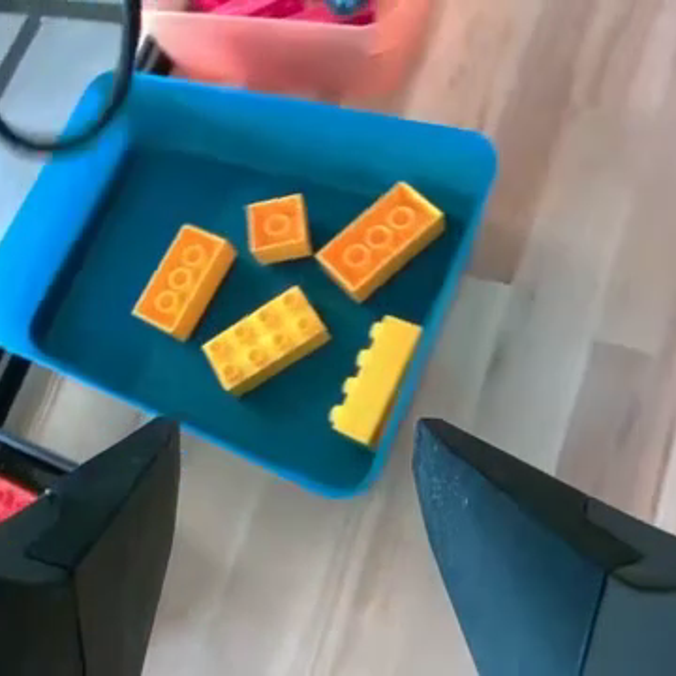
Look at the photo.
The gripper's remaining advance to be level with the orange block near 395,228 is 23.7cm.
Along its own axes, the gripper should go toward the orange block near 395,228 by 6.7cm right and 0.2cm up.
